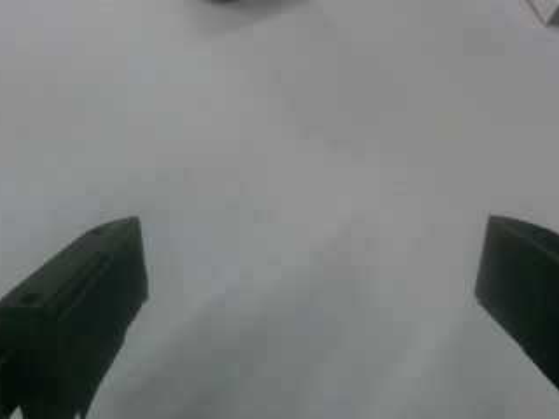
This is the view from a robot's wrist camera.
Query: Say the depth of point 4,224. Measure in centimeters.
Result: About 14.3 centimeters.
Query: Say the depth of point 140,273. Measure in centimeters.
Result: About 9.0 centimeters.
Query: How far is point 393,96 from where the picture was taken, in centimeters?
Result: About 22.6 centimeters.
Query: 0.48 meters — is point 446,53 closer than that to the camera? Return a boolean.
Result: True
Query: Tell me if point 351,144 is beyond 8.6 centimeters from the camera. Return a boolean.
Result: True
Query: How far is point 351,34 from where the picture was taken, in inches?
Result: About 10.5 inches.
